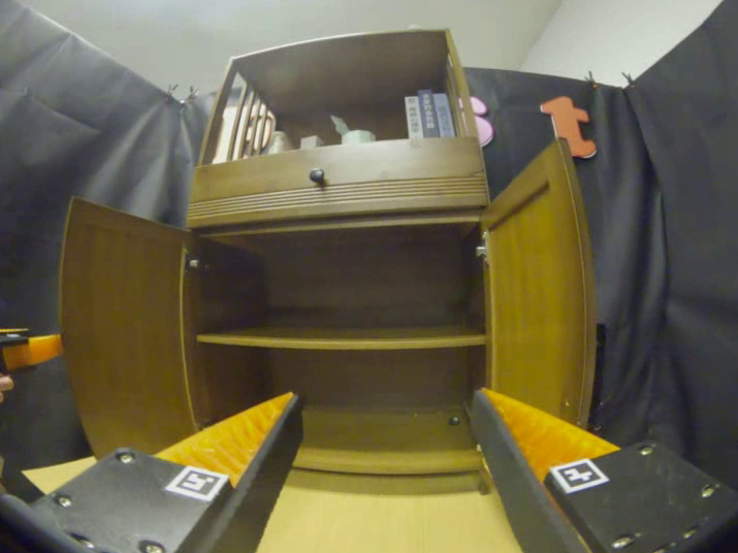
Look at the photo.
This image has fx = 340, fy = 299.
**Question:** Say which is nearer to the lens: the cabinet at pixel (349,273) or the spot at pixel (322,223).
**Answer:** The spot at pixel (322,223)

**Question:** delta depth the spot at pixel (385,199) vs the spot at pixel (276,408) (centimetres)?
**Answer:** 39.7 cm

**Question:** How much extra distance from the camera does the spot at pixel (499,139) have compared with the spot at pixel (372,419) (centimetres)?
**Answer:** 18.4 cm

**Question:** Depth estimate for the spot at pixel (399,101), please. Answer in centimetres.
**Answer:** 95.7 cm

